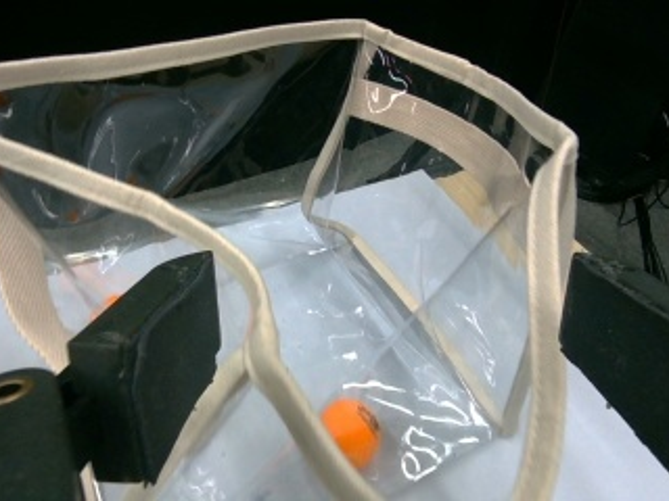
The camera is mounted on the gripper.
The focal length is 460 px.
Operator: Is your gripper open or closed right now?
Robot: Your gripper is open, with its two black fingers spread apart.
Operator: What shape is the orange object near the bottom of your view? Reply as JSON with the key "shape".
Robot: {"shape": "sphere"}
Operator: closer one? the ball at (350,431) / pixel (534,207)
Robot: pixel (534,207)
Operator: How distant is the bag at (452,259) from the ball at (350,431), in inches?
Robot: 7.6
Operator: From the camera, how far is the bag at (452,259), in inches?
Robot: 15.6
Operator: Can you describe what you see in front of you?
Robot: A clear plastic bag with beige fabric edging sits open between two black gripper fingers. Orange is visible through the plastic, including a small item near the bottom of the view. The bag rests on a white surface, and the background is mostly dark.
Operator: What distance is pixel (663,55) from the camera at, in inches?
Robot: 46.1
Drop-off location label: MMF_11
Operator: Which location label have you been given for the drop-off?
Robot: The drop-off location label is MMF_11.
